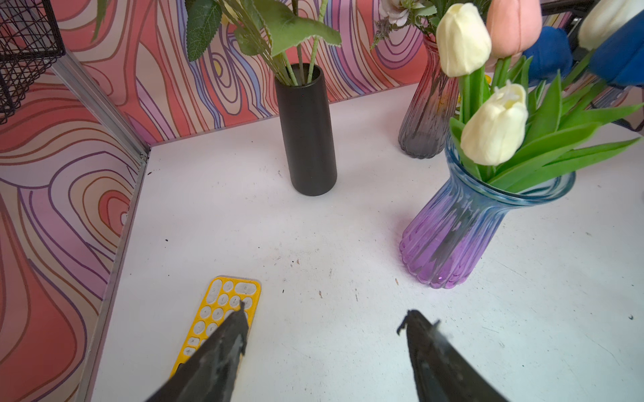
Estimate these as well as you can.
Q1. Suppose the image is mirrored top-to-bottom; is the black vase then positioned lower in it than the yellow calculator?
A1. yes

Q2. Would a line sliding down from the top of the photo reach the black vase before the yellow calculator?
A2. yes

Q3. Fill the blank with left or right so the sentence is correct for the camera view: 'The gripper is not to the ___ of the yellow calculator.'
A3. left

